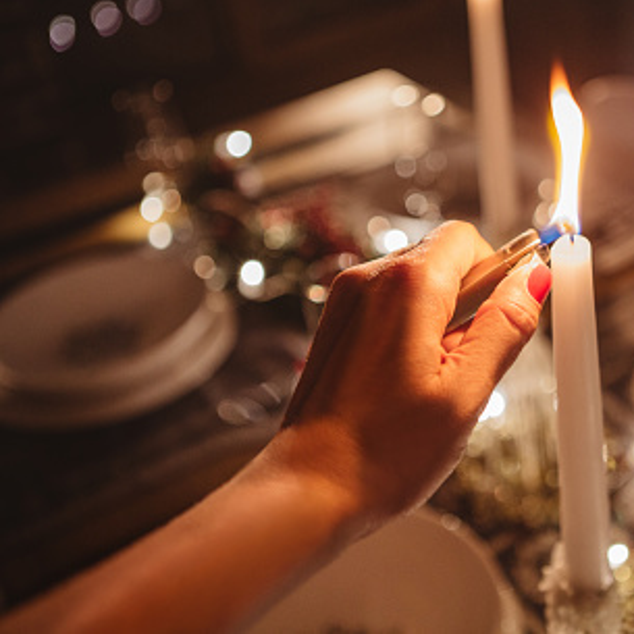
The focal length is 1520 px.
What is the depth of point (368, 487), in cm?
84.1
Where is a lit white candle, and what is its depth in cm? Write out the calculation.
Location: (576, 371)
Opposite edges: (564, 84), (589, 587)
Size in the image = sqrt((589 - 564)^2 + (587 - 84)^2) = 504 px
Physical size: about 29.1 cm
Depth = focal length * physical size / size in the image = 1520 * 29.1 / 504 = 87.8 cm
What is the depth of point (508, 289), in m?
0.87
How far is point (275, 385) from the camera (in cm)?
140.6
